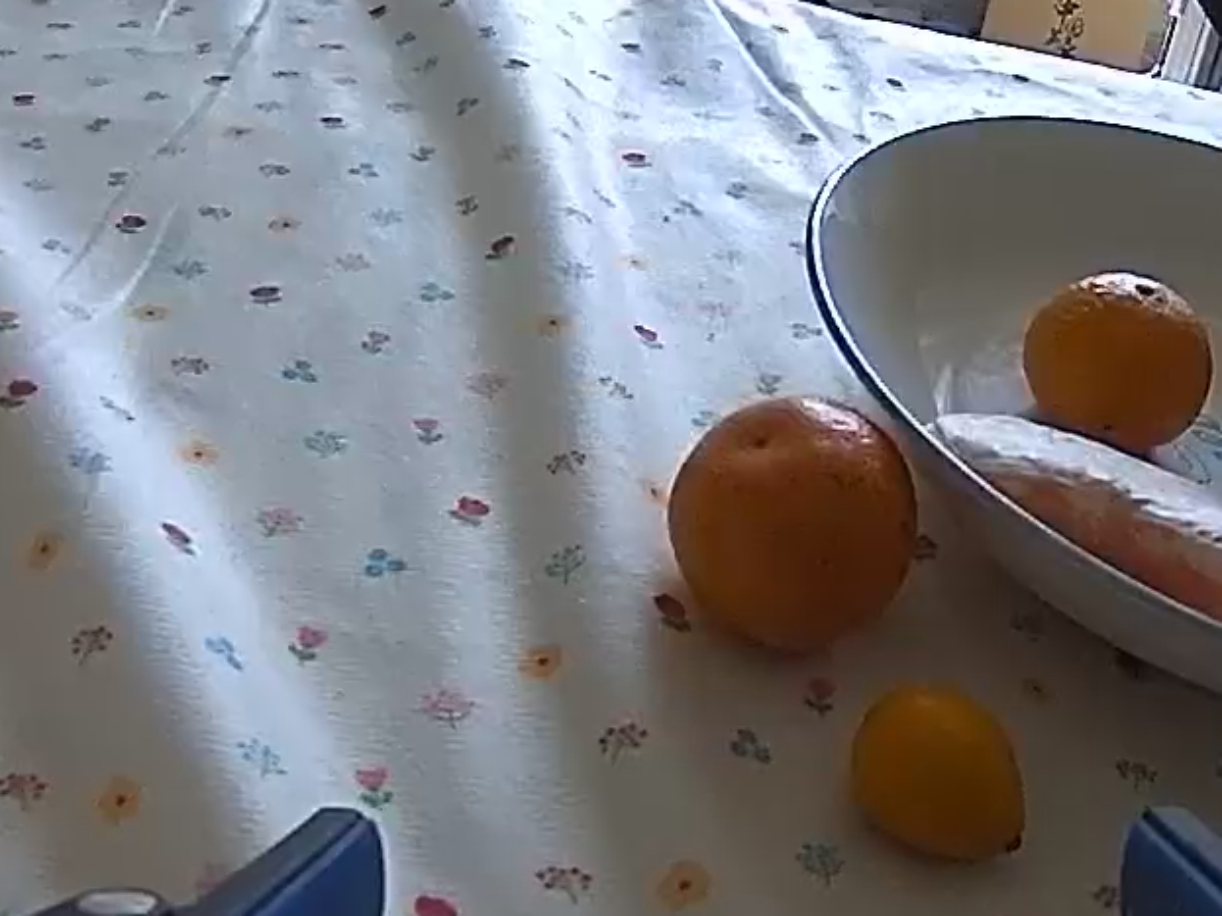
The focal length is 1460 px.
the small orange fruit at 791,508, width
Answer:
approximately 4.0 cm
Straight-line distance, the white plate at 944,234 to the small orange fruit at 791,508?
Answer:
approximately 12.4 cm
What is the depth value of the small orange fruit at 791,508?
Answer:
approximately 23.2 cm
